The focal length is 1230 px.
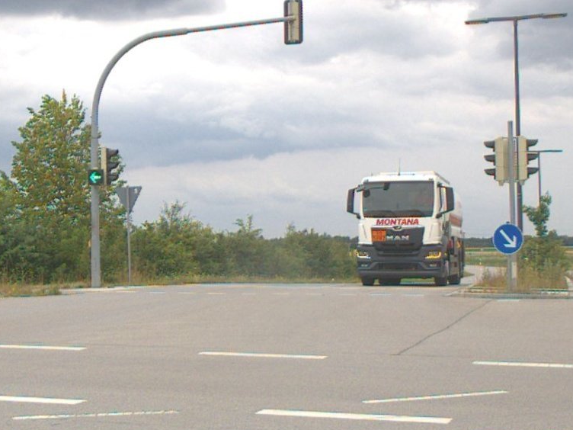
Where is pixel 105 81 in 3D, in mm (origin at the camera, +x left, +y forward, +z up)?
(4453, 30121, 3151)

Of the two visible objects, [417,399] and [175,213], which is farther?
[175,213]

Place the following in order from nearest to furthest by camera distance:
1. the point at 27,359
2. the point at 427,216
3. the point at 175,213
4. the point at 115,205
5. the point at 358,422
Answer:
the point at 358,422, the point at 27,359, the point at 427,216, the point at 115,205, the point at 175,213

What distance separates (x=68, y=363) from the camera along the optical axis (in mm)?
12832

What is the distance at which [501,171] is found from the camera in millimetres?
28080

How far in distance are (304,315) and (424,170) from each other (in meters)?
18.3

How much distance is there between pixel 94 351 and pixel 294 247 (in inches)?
1861

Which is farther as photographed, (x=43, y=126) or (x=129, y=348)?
(x=43, y=126)

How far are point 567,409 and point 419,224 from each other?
2489 centimetres

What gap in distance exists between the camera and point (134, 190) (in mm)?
34008

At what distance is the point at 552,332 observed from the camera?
16.5 meters

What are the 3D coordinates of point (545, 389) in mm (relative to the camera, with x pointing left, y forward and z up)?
(-2192, 10860, -1423)

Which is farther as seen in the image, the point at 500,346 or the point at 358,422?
the point at 500,346

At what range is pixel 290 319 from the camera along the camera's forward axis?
18.6m

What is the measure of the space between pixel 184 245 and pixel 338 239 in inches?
1257

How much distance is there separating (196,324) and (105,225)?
1960cm

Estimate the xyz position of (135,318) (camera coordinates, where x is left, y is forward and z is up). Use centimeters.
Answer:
(230, 1871, -151)

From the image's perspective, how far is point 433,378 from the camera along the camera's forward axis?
11669 mm

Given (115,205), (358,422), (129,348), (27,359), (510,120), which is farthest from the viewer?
(115,205)

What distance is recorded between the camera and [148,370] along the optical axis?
12.2m

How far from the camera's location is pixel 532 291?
24.9 meters

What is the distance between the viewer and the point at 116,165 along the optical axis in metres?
37.0

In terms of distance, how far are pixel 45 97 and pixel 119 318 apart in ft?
63.5
